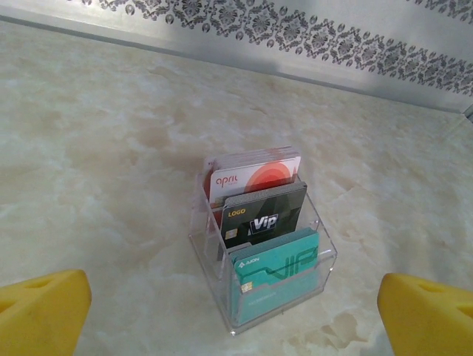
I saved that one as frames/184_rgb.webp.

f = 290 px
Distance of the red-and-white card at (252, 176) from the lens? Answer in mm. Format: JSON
{"value_mm": 245}
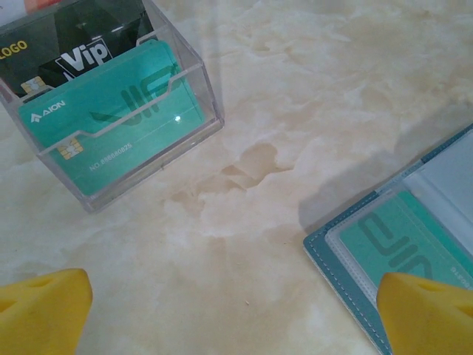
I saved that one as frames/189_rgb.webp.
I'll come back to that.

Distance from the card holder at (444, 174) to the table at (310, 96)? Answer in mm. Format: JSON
{"value_mm": 101}
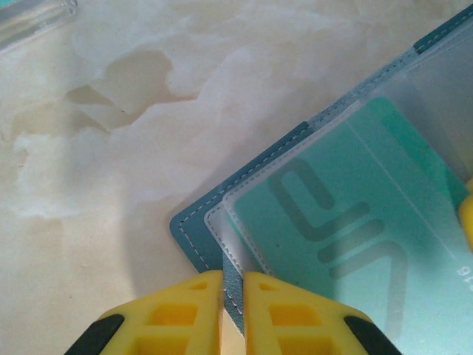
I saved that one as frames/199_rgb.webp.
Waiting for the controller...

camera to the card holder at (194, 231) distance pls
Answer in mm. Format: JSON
{"value_mm": 98}
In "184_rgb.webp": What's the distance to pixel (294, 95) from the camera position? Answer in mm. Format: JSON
{"value_mm": 510}
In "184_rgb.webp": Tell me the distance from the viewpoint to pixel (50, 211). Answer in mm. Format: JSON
{"value_mm": 248}
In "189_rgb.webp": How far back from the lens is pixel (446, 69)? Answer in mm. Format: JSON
{"value_mm": 228}
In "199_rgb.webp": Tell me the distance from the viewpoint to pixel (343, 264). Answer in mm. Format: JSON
{"value_mm": 111}
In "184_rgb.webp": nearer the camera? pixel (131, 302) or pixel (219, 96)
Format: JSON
{"value": "pixel (131, 302)"}
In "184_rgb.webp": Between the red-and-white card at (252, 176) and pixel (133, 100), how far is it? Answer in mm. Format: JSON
{"value_mm": 217}
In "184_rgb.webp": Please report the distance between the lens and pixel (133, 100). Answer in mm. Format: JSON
{"value_mm": 373}
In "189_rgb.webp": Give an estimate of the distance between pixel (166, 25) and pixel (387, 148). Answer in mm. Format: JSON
{"value_mm": 164}
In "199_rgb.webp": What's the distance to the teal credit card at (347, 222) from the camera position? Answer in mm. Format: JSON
{"value_mm": 116}
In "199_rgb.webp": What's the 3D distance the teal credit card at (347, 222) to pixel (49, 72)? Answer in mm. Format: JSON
{"value_mm": 126}
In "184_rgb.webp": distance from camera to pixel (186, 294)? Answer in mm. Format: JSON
{"value_mm": 239}
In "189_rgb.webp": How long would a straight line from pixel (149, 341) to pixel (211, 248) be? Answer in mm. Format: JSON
{"value_mm": 57}
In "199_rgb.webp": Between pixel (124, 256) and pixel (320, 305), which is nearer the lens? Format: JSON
{"value": "pixel (320, 305)"}
